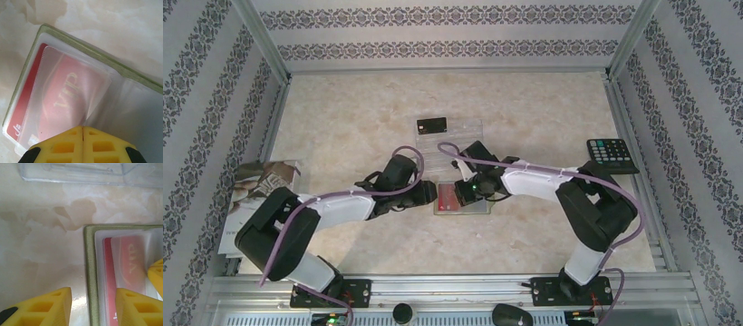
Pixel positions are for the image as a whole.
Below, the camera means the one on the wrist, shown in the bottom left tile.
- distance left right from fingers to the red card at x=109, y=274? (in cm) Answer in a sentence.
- The side offset from the fingertips to the red card at x=109, y=274 works out to 1.5 cm right.
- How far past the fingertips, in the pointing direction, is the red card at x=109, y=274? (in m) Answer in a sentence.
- The fingertips would draw even with the red card at x=109, y=274 after a forward move of 0.037 m.
